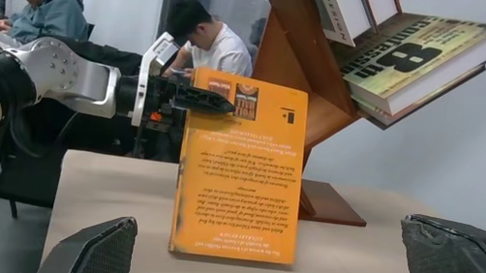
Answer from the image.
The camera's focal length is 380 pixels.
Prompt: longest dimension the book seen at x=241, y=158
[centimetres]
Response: 24.2

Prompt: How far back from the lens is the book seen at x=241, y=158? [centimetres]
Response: 49.6

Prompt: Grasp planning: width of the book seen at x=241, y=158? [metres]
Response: 0.160

